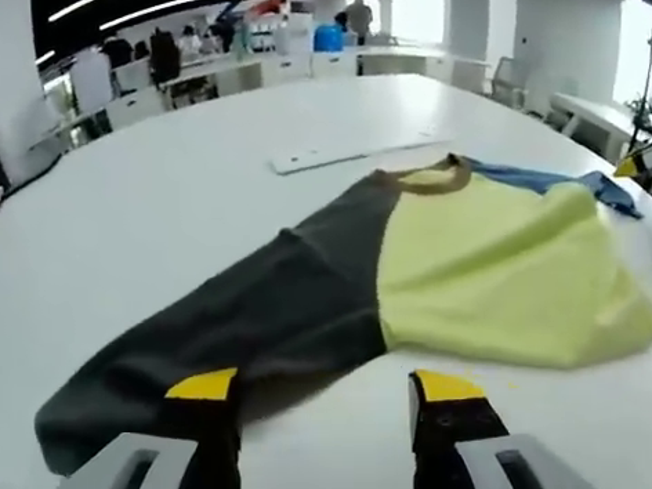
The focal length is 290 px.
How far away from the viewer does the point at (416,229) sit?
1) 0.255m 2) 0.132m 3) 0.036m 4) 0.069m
1
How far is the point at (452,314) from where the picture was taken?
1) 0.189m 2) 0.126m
1
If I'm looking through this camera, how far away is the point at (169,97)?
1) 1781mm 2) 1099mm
1
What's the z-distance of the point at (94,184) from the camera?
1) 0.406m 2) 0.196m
1
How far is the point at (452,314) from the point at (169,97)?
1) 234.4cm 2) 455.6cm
1
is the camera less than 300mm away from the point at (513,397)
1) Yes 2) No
1
